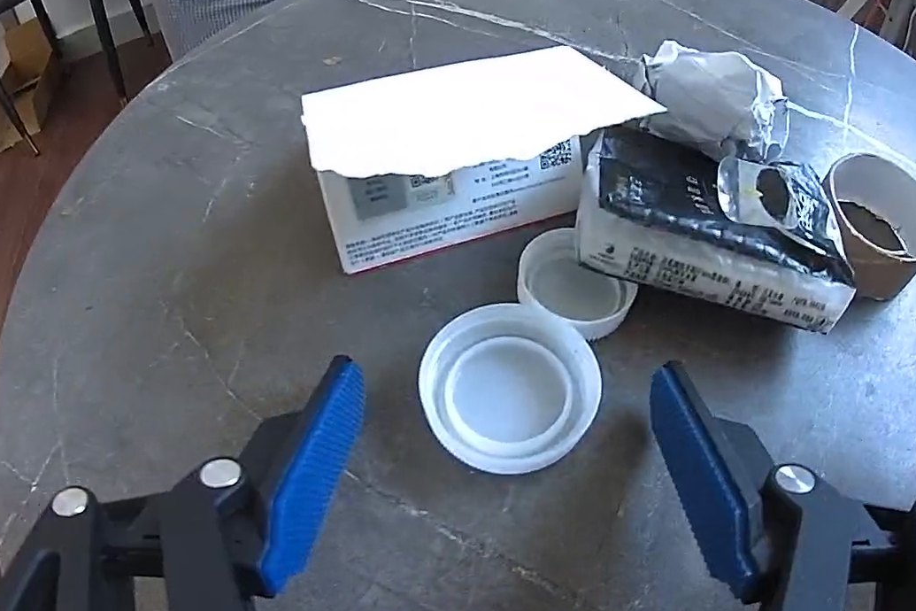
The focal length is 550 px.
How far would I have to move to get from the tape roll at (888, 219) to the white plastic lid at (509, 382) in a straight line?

Approx. 157 mm.

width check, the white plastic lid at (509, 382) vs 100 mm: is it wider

No.

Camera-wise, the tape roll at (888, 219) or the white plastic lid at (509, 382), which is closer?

The white plastic lid.

